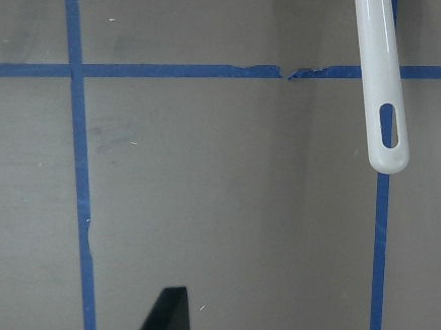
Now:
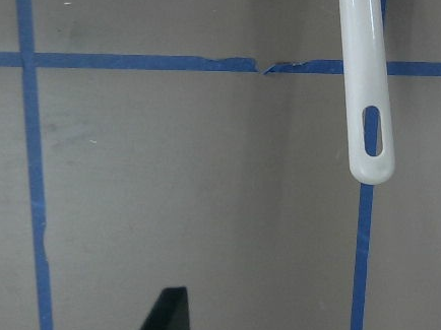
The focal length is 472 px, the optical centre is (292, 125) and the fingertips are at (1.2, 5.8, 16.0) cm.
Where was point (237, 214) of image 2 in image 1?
[264, 209]
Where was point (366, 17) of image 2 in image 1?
[380, 26]
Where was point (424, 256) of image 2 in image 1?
[437, 246]
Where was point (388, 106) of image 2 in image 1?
[402, 103]
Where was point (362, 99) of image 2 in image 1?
[378, 97]
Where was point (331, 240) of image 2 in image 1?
[351, 232]
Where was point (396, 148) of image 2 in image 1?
[410, 142]
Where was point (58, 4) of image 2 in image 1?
[103, 21]
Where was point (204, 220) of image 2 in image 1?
[234, 215]
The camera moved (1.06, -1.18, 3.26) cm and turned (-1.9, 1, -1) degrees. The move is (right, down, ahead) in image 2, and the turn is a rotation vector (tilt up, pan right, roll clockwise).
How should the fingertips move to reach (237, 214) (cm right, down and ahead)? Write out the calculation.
Match in image 1: (264, 209)
Lens distortion: small
Without the rotation = (264, 209) rotated by (1.9, -1, 1) degrees = (255, 192)
Parallax in y = 192 − 214 = -22 px
Pixels from centre = 192 − 125 = 67 px
Depth = (focal length × move down − pixels from centre × move ahead) / parallax = (472 × (-1.18) − 67 × 3.26) / (-22) = (-556.96 − 218.42) / (-22) = -775.38 / (-22) = 35.2 cm
Right of the camera = (x − centre x) × depth / focal length = (237 − 292) × 35.2 / 472 = -4.1 cm
Down from the camera = (y − centre y) × depth / focal length = (214 − 125) × 35.2 / 472 = 6.6 cm
From the fingertips = (right, down, depth) − fingertips = (-4.1, 6.6, 35.2) − (1.2, 5.8, 16.0) = (-5.3, 0.8, 19.2) cm
Between the fingers? no
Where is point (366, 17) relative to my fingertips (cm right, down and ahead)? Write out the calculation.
Match in image 1: (380, 26)
Lens distortion: small
Without the rotation = (380, 26) rotated by (1.9, -1, 1) degrees = (374, 11)
Parallax in x = 374 − 366 = 8 px, too small to triangulate
Depth ≈ 26.4 cm
Right of the camera = (x − centre x) × depth / focal length = (366 − 292) × 26.4 / 472 = 4.1 cm
Down from the camera = (y − centre y) × depth / focal length = (17 − 125) × 26.4 / 472 = -6.0 cm
From the fingertips = (right, down, depth) − fingertips = (4.1, -6.0, 26.4) − (1.2, 5.8, 16.0) = (2.9, -11.8, 10.4) cm
Between the fingers? no
